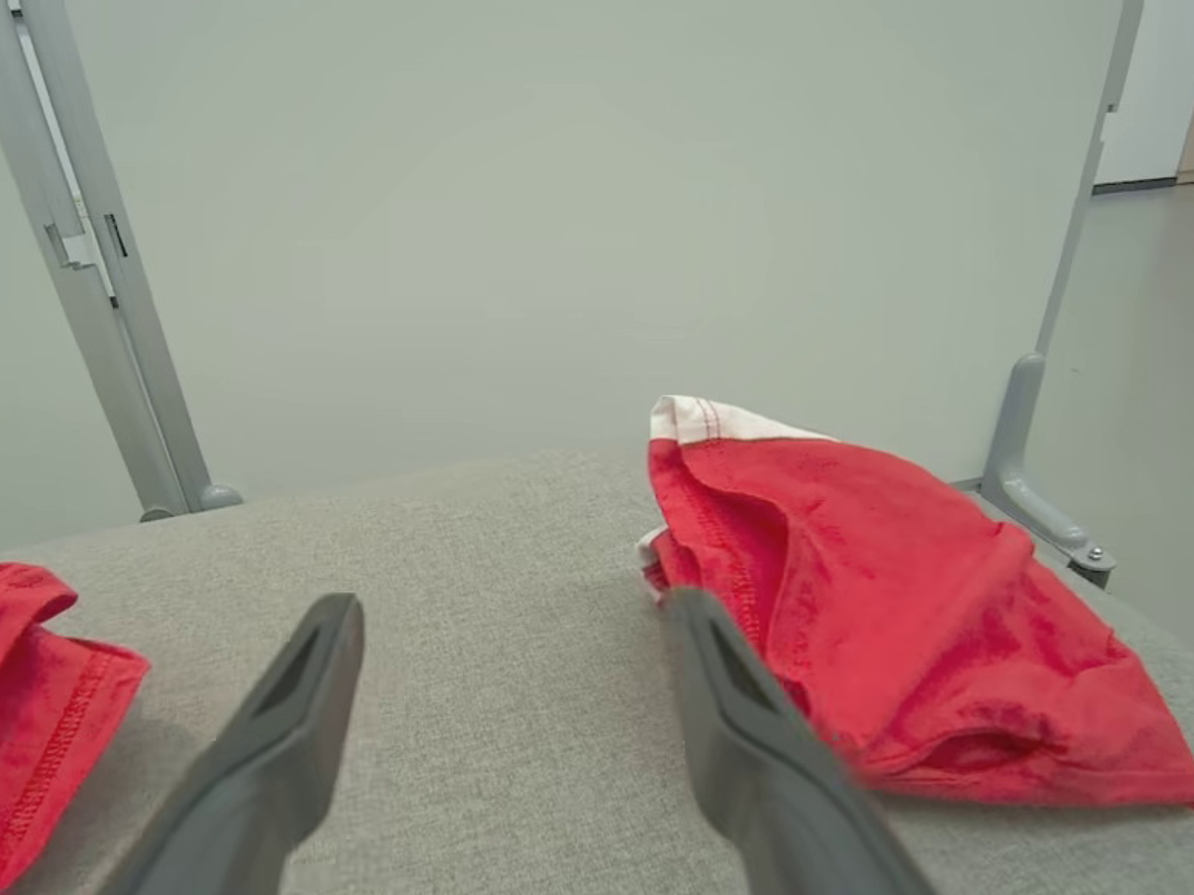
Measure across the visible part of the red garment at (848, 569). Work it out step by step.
Real span ≈ 18.7 cm
Edges: (664, 398), (1103, 805)
Span in pixels = sqrt((1103 - 664)^2 + (805 - 398)^2) = 599 px
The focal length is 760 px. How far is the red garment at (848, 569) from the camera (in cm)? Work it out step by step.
Distance from the camera = focal length * real span / span in pixels = 760 * 18.7 / 599 = 23.7 cm
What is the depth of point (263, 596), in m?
0.355
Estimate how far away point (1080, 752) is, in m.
0.210
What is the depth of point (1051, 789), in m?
0.214
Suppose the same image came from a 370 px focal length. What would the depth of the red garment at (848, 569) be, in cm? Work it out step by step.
Distance from the camera = focal length * real span / span in pixels = 370 * 18.7 / 599 = 11.6 cm
